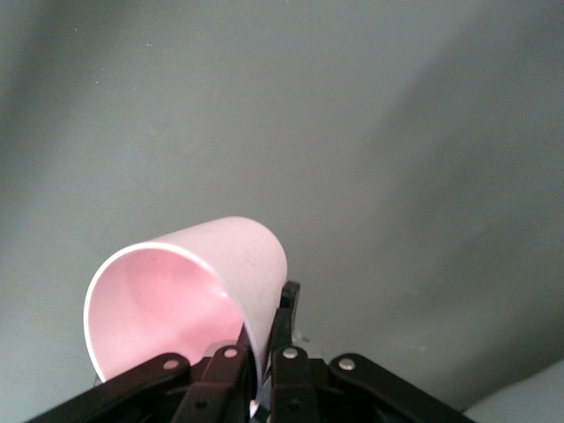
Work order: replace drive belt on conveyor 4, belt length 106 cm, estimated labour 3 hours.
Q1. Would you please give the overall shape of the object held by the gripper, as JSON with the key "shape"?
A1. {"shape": "hollow, slightly tapered cylinder"}

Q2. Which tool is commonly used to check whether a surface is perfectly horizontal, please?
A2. A spirit level

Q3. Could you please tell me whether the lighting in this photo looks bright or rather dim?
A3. Rather dim

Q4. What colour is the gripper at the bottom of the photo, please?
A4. Black

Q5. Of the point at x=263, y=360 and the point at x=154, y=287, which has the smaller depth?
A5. the point at x=263, y=360

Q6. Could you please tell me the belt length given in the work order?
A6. The belt length given in the work order is 106 cm.

